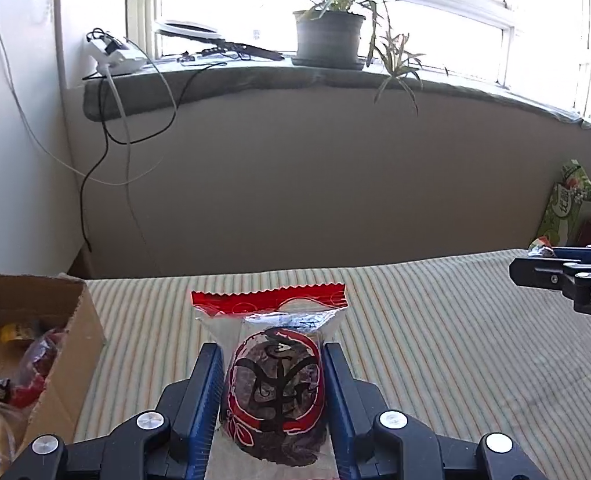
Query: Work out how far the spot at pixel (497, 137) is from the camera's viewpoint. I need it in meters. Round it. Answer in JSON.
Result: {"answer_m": 0.71}
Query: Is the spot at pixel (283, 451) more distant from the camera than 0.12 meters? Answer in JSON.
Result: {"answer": false}
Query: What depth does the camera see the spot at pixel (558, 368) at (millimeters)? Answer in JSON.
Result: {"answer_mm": 259}
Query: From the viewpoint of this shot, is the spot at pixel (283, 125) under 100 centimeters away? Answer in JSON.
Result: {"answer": true}
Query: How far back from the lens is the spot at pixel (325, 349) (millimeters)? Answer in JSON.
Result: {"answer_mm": 110}
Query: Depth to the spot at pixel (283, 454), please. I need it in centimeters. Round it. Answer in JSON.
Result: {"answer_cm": 9}
